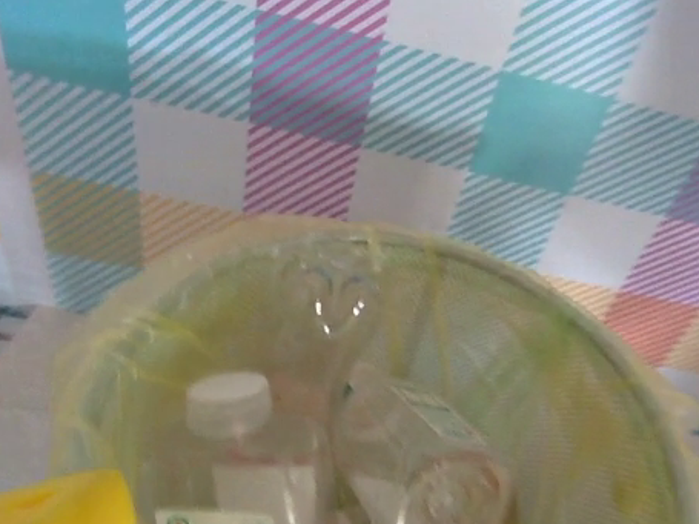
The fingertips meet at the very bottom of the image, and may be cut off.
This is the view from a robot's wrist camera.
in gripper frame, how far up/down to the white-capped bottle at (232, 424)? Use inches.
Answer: 4.6 inches down.
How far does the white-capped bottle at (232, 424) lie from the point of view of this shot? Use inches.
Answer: ~11.2 inches.
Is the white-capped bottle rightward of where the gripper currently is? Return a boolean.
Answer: False
